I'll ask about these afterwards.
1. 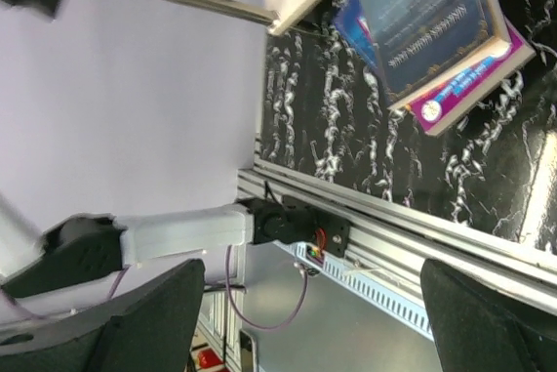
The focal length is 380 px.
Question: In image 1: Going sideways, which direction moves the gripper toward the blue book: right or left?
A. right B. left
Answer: A.

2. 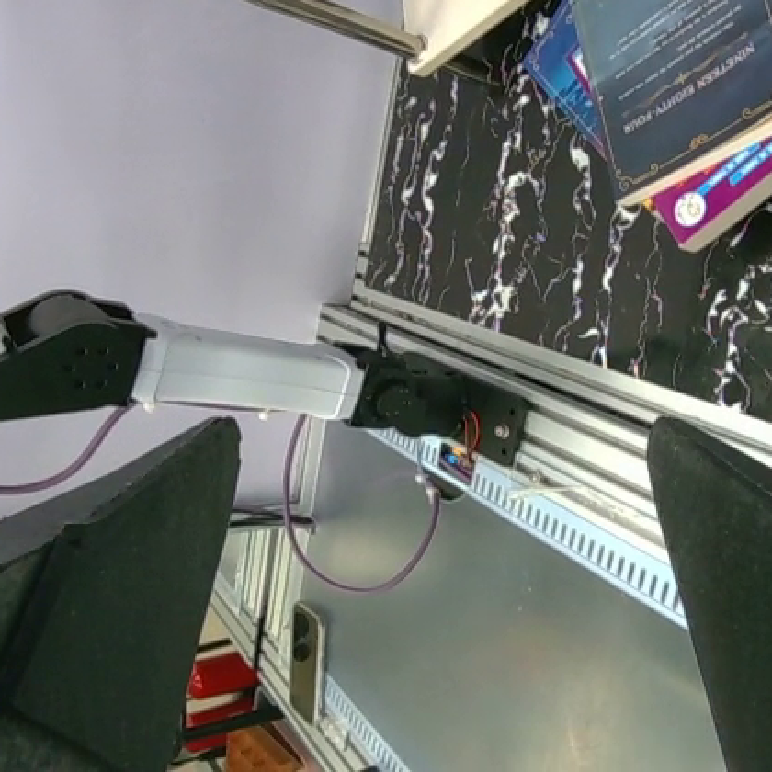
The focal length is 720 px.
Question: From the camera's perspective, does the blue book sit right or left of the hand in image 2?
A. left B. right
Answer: B.

